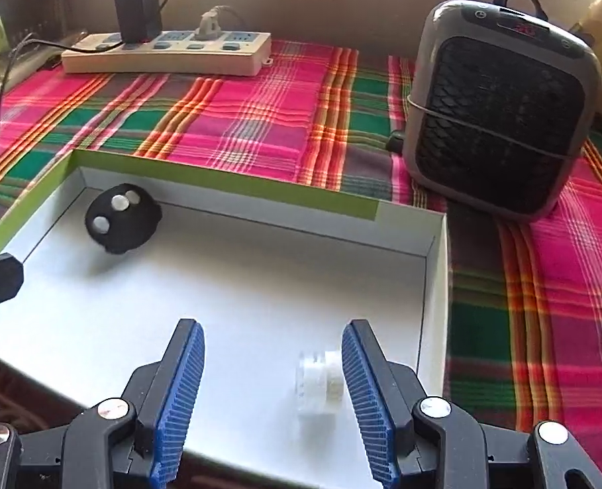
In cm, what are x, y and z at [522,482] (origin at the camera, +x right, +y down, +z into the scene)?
(4.8, 5.0, 6.6)

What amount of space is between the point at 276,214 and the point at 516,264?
0.509ft

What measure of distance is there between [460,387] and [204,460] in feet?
0.403

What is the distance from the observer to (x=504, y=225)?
0.257m

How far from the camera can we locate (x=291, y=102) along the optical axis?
0.356 meters

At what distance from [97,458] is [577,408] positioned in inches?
8.65

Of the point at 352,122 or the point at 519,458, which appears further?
the point at 352,122

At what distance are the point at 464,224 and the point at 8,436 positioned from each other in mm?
262

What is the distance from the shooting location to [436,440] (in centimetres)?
7.3

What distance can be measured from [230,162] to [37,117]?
0.230 meters

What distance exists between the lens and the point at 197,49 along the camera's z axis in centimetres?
38.3

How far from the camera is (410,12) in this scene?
44.1 cm

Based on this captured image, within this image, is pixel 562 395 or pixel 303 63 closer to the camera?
pixel 562 395

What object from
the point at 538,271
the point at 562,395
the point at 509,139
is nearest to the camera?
the point at 562,395

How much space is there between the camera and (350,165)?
29.2cm

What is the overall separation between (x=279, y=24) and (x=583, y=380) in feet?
1.706

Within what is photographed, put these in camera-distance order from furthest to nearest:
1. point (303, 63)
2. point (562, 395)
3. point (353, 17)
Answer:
point (353, 17), point (303, 63), point (562, 395)

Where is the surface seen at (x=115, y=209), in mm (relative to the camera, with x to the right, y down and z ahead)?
(-105, -20, 214)

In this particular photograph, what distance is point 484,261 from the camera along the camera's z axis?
0.235 m

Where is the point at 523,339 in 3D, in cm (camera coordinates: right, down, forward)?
(12.5, 5.3, 19.9)

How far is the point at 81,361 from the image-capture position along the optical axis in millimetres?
176

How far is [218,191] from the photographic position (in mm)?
234

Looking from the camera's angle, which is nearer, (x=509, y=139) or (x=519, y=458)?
(x=519, y=458)
